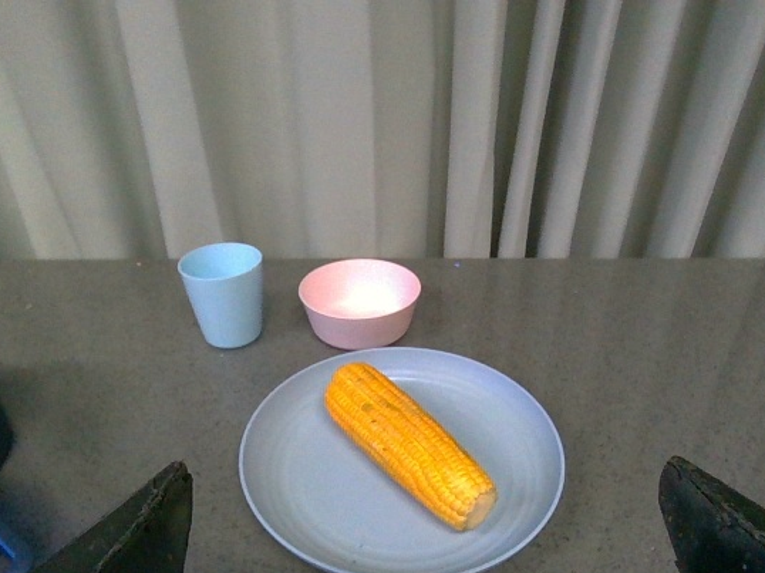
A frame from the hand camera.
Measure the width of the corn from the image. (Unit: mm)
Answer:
47
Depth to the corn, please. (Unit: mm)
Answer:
368
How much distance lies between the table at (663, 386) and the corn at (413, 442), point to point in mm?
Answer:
262
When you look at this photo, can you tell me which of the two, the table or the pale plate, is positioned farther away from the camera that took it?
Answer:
table
